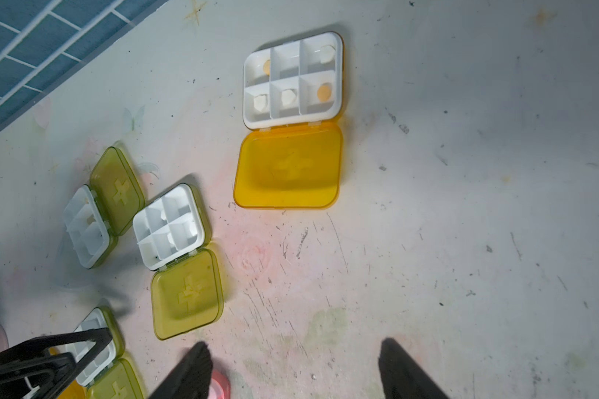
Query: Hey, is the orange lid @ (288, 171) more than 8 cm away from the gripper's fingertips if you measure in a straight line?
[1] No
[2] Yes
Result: [2] Yes
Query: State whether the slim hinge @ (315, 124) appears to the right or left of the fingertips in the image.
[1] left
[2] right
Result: [2] right
